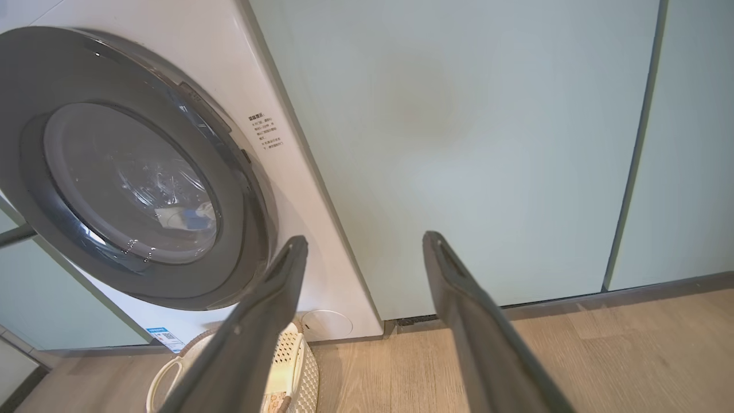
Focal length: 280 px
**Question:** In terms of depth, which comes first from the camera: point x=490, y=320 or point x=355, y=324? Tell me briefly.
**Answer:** point x=490, y=320

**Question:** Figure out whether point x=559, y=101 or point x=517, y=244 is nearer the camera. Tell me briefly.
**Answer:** The closer one is point x=559, y=101.

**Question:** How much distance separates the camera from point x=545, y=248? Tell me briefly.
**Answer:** The depth is 17.4 inches.

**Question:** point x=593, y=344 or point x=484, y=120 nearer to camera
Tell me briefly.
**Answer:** Looks like point x=484, y=120.

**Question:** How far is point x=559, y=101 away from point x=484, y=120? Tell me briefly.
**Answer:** That's roughly 3.4 inches.

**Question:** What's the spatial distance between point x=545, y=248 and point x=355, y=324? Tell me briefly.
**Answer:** roughly 15.1 inches

